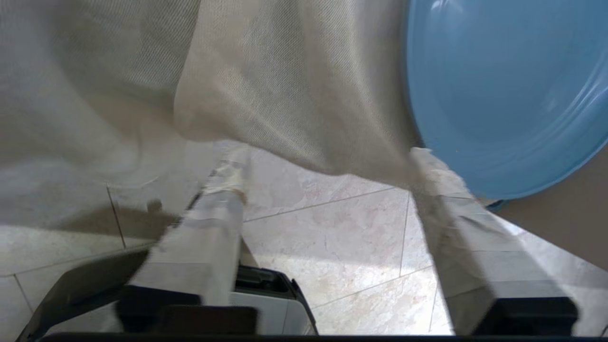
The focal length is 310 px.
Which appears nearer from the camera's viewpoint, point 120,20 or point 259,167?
point 120,20

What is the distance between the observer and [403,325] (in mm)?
1106

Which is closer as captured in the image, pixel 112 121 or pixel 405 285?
pixel 112 121

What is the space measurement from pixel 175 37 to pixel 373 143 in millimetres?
107

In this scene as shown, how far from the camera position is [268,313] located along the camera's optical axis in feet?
1.621

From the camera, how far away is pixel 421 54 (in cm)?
14.7

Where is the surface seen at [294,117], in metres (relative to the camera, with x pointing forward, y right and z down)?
(0.160, -0.005, -0.030)

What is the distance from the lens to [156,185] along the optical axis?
0.604 m

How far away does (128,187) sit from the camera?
58.7 centimetres

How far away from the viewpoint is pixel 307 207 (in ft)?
2.493

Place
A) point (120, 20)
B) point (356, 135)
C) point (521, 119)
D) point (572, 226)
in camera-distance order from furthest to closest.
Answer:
1. point (572, 226)
2. point (521, 119)
3. point (356, 135)
4. point (120, 20)

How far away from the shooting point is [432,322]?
1.173 metres

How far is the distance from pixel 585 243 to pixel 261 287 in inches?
16.67

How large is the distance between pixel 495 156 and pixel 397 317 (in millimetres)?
1038

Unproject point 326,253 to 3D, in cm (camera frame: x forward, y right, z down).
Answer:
(84.1, 6.0, 21.0)

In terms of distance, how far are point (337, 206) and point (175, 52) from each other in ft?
2.280

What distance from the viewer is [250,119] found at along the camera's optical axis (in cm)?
15.8
